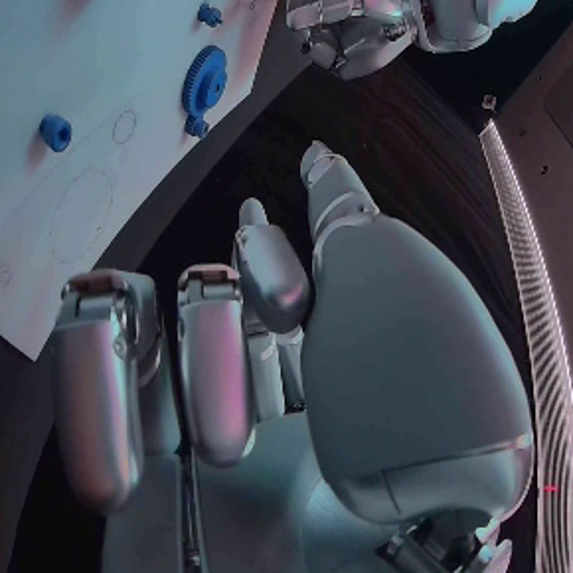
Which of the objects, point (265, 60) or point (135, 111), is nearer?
point (135, 111)

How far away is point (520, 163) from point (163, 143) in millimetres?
2530

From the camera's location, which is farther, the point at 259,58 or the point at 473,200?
the point at 473,200

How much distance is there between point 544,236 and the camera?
48.43 inches

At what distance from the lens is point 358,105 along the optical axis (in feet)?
3.875

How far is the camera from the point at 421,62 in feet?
6.159

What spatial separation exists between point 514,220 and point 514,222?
17mm

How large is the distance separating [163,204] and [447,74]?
2.741 metres

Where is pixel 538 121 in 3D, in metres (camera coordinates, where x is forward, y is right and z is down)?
(1.369, 2.063, -1.068)

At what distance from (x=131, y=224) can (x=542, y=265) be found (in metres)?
2.052

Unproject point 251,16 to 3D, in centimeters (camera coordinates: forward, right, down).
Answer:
(24.7, -5.0, -24.9)

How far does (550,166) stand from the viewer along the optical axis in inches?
48.38

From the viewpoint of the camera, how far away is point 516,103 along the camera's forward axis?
1646 millimetres

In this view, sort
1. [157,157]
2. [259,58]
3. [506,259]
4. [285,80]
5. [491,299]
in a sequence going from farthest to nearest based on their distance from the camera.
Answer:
[506,259] > [491,299] > [285,80] > [259,58] > [157,157]

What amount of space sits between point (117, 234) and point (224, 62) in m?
0.175

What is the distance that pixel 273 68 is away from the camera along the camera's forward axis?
44.0 centimetres

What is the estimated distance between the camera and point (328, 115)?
1.010 metres

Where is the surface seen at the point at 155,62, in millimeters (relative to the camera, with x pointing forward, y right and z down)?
(162, -105, -132)

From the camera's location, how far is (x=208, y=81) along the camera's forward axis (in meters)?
0.222

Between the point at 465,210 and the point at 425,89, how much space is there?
1147mm

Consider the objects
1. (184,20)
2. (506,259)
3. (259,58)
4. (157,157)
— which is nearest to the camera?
(184,20)

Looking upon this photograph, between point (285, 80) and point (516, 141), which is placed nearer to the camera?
point (285, 80)

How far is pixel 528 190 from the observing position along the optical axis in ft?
4.695
